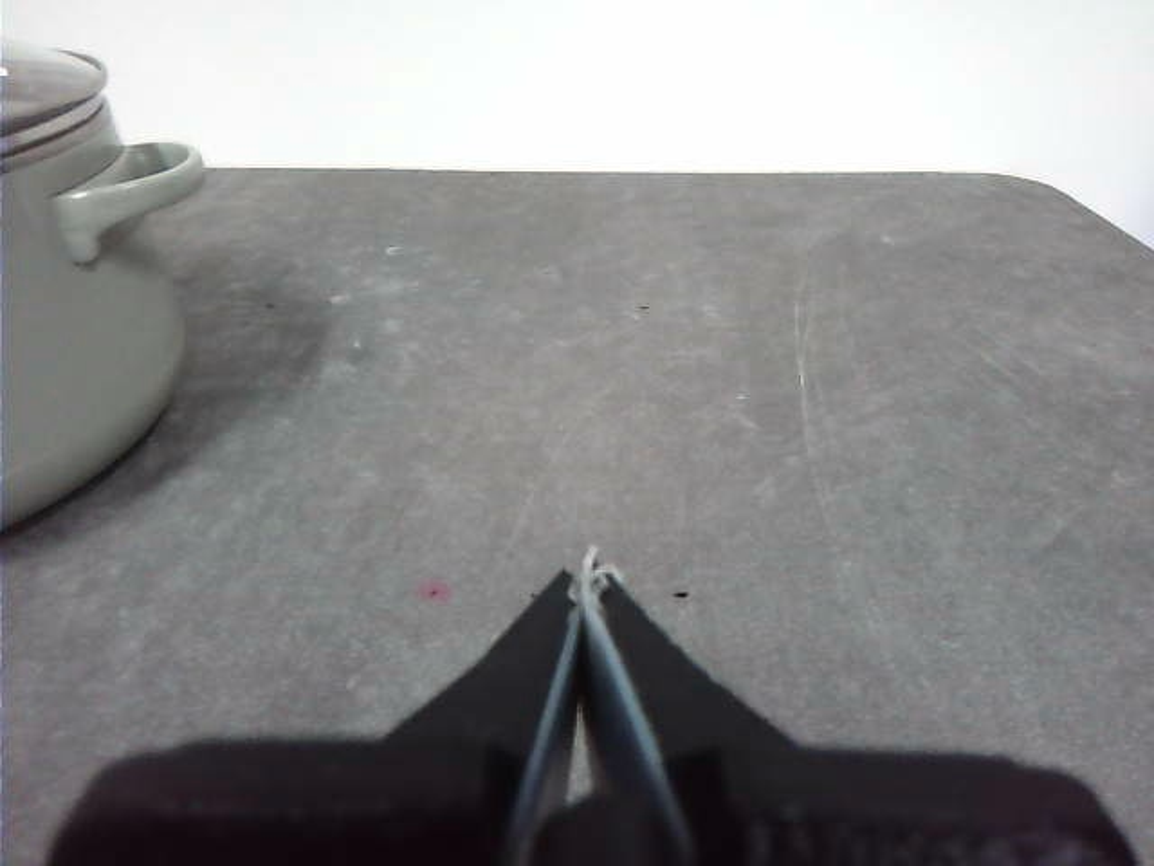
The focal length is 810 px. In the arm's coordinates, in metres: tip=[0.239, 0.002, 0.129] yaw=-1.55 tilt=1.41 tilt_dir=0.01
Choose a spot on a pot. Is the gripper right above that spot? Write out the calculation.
Pot: at (94, 325)
Spot straight below the gripper: below the picture
Gap right in the picture ≈ -0.184 m
Gap up in the picture ≈ 0.191 m
Picture right, in the arm's axes = (cos(yaw), sin(yaw)) = (cos(-1.55), sin(-1.55)) = (0.021, -1.000)
Picture up, in the arm's axes = (-sin(yaw), cos(yaw)) = (1.000, 0.021)
Move = gap right × picture right + gap up × picture up = -0.184 × (0.021, -1.000) + 0.191 × (1.000, 0.021) = (0.187, 0.188) m
Goal = tip + move = (0.239, 0.002) + (0.187, 0.188) = (0.426, 0.190) m
Length of the move = √(0.187² + 0.188²) = 0.265 m
Lined up (within 0.02 m)? 0.265 ≥ 0.02, so no
